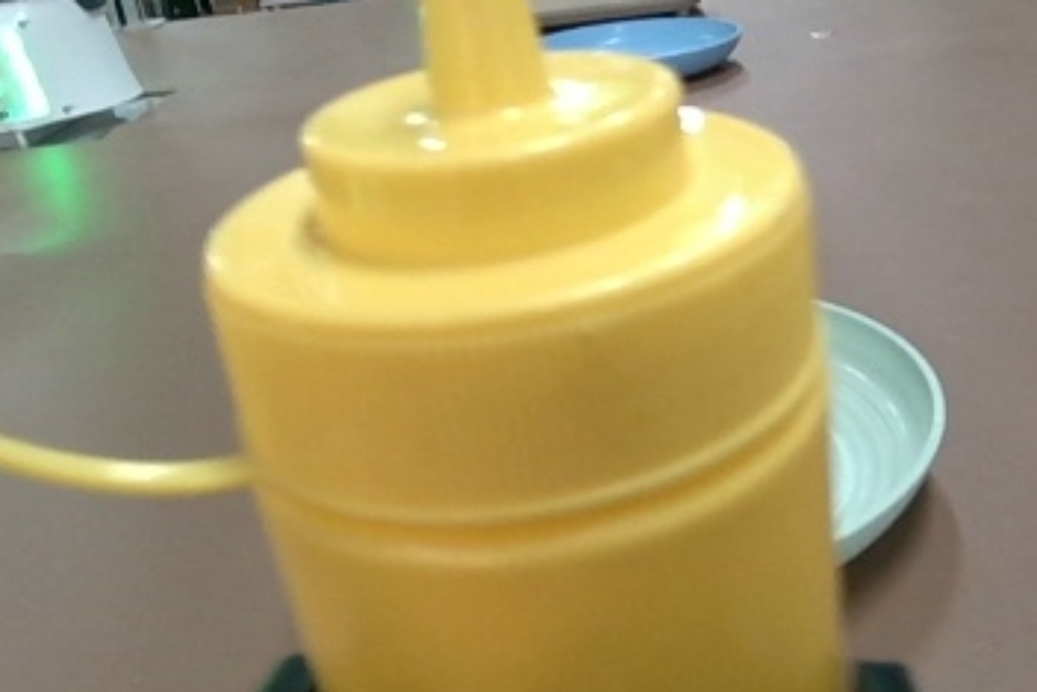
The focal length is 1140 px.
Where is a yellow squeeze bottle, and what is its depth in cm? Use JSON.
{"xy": [522, 325], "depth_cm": 9.0}
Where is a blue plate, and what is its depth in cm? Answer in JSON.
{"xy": [690, 45], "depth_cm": 96.4}
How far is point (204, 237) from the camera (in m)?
0.670
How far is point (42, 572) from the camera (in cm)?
36.0
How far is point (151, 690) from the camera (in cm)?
30.2
